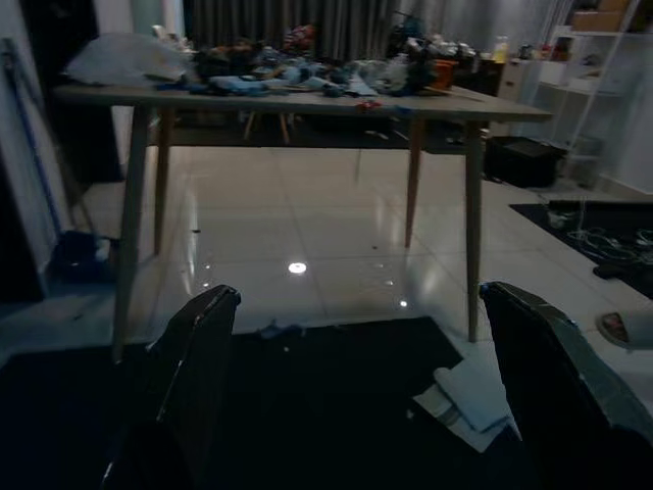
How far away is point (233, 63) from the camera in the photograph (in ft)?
3.508

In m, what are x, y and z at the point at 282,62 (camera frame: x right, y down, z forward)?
(-0.135, -0.524, 1.176)

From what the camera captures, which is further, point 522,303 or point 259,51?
point 259,51

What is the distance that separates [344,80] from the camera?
1.064 meters

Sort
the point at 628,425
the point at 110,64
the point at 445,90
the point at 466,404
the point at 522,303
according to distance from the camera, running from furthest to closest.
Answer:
1. the point at 445,90
2. the point at 466,404
3. the point at 110,64
4. the point at 522,303
5. the point at 628,425

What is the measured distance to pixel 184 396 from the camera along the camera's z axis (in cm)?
7.4

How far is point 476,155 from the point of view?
1.056m

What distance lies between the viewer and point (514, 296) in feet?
0.310

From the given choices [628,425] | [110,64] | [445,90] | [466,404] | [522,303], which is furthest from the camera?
[445,90]

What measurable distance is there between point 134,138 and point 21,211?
1.759 ft

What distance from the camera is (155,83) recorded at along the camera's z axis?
3.029ft

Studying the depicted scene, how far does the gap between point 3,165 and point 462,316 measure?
1.429 meters

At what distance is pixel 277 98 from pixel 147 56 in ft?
1.017

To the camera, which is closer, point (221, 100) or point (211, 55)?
point (221, 100)

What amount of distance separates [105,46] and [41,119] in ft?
1.925

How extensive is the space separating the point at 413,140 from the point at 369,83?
1.566ft

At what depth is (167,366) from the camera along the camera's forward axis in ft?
0.243

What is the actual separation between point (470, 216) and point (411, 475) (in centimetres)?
65.6

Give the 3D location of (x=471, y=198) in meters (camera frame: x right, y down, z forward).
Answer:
(0.383, -0.126, 1.104)

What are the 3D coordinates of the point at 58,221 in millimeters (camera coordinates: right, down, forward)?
(-918, -84, 1389)

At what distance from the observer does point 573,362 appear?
7.3cm

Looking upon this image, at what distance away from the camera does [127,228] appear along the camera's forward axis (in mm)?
983

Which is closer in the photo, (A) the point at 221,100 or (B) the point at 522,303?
(B) the point at 522,303
